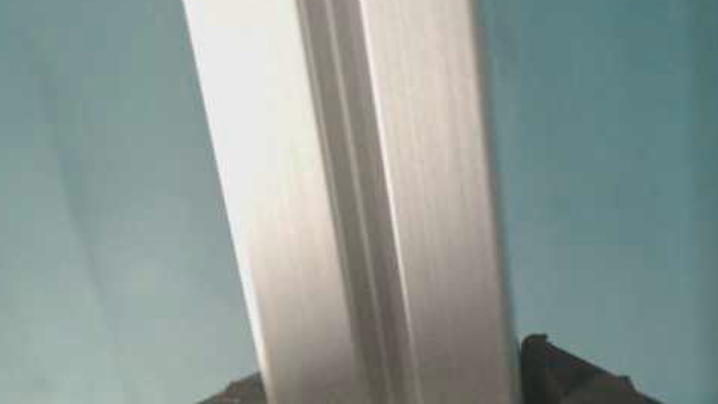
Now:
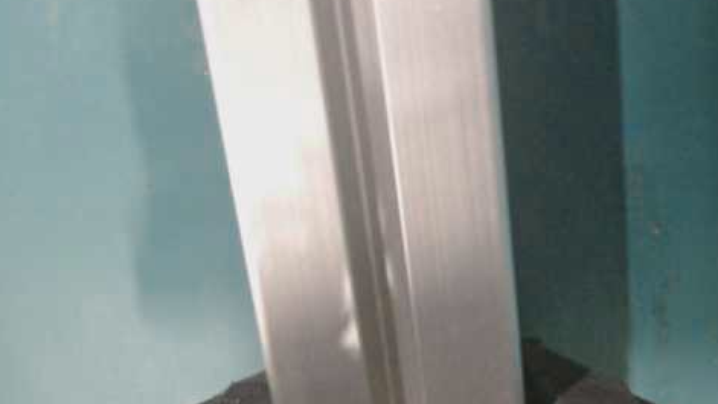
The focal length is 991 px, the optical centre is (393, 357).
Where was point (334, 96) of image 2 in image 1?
moved
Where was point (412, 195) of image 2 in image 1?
moved
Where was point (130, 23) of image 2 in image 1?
out of view
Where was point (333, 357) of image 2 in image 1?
moved
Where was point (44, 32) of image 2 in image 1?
out of view
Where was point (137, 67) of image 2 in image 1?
out of view
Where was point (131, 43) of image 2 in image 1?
out of view
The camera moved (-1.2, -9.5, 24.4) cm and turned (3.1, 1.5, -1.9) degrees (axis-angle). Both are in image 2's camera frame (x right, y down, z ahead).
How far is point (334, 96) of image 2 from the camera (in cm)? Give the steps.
Same point in image 1: it moved, so can't triangulate
Depth ≈ 10.9 cm
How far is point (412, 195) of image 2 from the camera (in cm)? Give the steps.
Same point in image 1: it moved, so can't triangulate
Depth ≈ 11.1 cm
